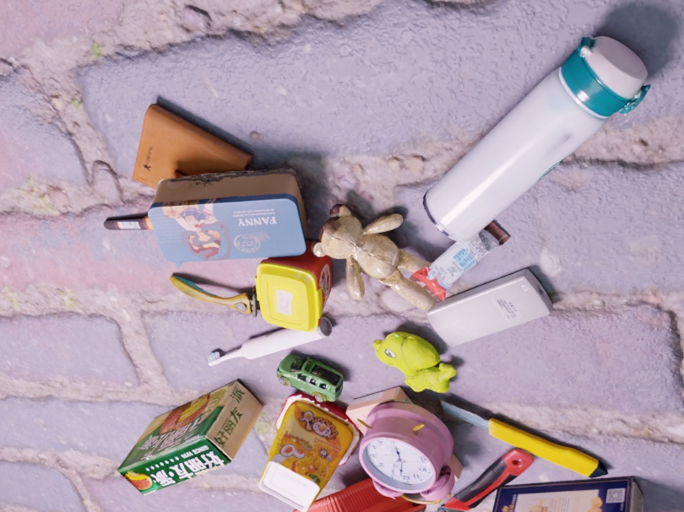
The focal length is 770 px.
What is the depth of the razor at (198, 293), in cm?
101.8
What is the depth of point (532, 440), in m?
0.951
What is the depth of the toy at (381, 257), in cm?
85.4
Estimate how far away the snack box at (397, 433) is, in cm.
104.0
